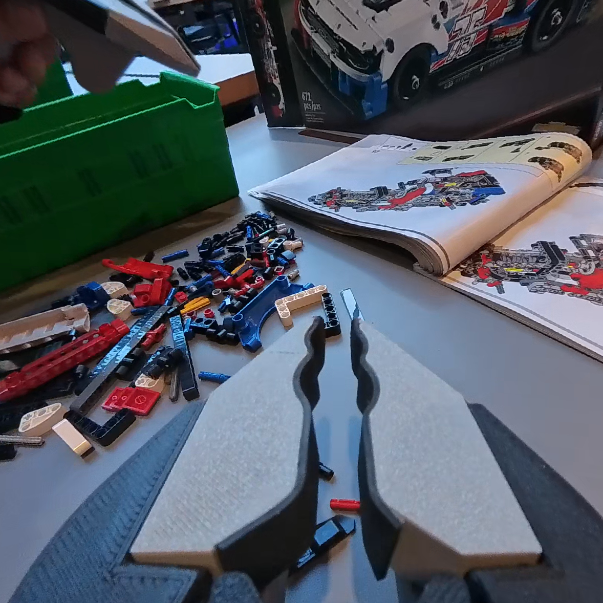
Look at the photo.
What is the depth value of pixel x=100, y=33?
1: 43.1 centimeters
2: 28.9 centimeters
2
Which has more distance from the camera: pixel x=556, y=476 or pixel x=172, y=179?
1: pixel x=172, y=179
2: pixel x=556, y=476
1
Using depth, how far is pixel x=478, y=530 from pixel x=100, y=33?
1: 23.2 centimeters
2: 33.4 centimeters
2
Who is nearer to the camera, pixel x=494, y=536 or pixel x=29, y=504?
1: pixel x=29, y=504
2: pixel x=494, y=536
2
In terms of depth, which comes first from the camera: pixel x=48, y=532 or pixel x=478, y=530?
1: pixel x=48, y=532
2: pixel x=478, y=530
2
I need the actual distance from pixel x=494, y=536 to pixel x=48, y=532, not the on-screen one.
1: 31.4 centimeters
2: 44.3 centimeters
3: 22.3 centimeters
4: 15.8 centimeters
3
